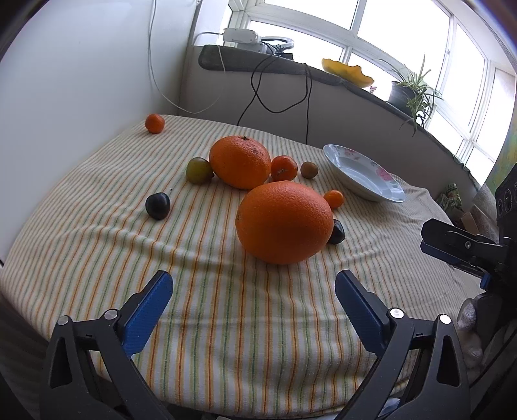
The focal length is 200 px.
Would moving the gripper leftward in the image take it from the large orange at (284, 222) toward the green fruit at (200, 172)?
yes
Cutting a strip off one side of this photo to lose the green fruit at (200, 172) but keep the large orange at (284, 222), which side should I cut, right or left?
left
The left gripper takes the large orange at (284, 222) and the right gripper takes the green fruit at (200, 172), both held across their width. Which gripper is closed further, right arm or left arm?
right arm
